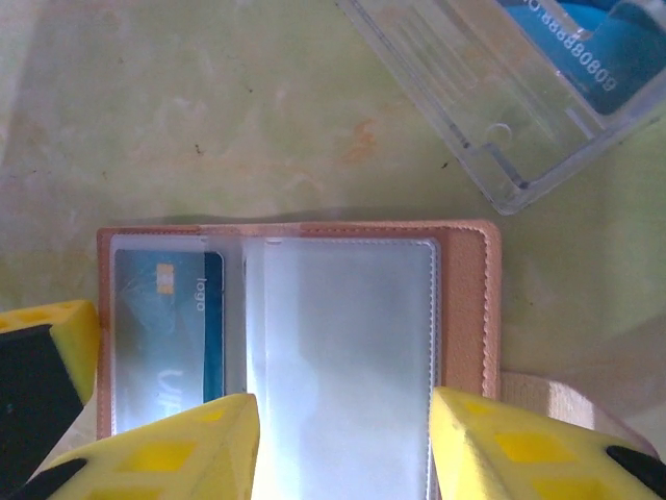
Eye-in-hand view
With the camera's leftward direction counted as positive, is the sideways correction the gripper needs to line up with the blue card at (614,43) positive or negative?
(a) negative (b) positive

(a) negative

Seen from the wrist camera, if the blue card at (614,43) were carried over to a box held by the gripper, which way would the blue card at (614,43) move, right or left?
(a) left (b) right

(a) left

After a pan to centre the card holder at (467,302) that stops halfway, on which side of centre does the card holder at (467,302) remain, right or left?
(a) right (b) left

(a) right

